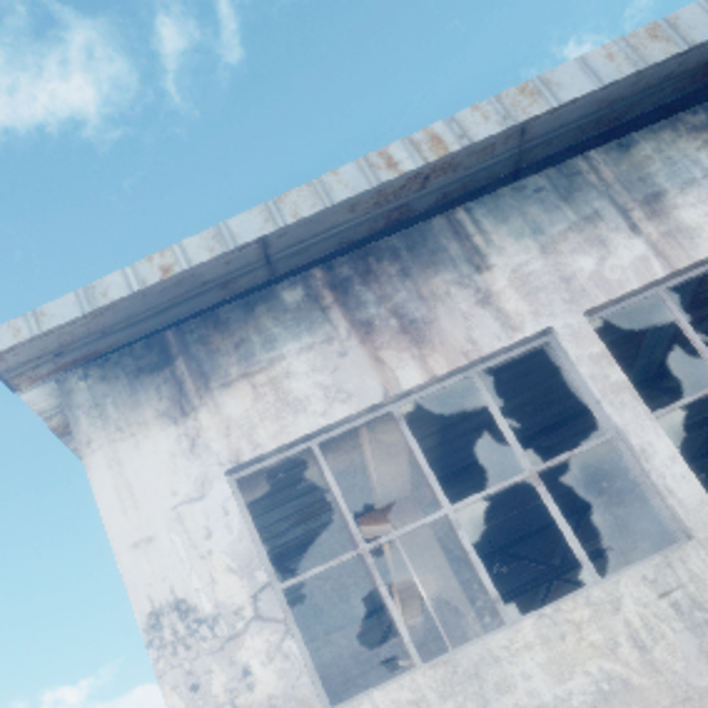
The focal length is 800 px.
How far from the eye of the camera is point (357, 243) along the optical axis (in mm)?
9377

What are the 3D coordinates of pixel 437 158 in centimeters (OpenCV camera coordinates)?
(88, -199, 893)

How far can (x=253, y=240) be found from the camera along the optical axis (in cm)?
860

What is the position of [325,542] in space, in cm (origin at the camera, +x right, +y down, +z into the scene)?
(-58, 380, 1552)

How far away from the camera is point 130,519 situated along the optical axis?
7.81 m

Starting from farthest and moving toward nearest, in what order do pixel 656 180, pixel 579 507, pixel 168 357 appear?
1. pixel 579 507
2. pixel 656 180
3. pixel 168 357

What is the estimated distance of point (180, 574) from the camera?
744 cm

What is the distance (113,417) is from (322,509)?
22.5 ft

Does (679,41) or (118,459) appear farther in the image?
(679,41)

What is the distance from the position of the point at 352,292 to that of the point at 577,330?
2442mm

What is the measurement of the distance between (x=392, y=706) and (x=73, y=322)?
16.2 ft

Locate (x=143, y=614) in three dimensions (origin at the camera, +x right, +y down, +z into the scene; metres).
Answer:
(-2.00, 2.48, 7.26)

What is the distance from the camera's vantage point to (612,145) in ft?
32.0

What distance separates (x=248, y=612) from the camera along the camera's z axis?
23.6ft

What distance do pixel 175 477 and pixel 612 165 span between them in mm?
6034

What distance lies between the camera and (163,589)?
24.2 feet

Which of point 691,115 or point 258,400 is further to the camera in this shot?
point 691,115

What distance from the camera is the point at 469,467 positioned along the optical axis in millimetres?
15954

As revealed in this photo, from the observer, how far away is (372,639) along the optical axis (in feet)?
79.1

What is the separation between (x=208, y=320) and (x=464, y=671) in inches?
184

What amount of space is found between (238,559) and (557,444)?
11.5 m

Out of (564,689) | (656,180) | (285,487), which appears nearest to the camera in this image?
(564,689)

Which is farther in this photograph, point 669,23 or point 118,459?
point 669,23
